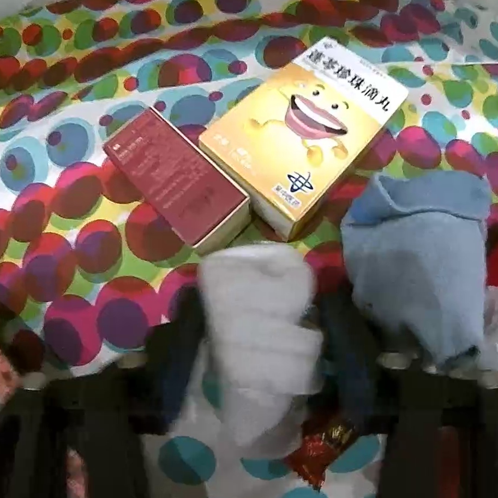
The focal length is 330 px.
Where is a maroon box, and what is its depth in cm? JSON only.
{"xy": [175, 179], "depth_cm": 12.2}
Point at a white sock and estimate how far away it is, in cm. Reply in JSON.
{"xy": [263, 321], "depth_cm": 9.4}
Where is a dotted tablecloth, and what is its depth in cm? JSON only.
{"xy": [12, 168], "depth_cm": 14.6}
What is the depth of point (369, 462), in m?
0.107
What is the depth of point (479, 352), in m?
0.081
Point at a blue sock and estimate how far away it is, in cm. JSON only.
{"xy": [421, 256], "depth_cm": 10.1}
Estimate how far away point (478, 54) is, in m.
0.193
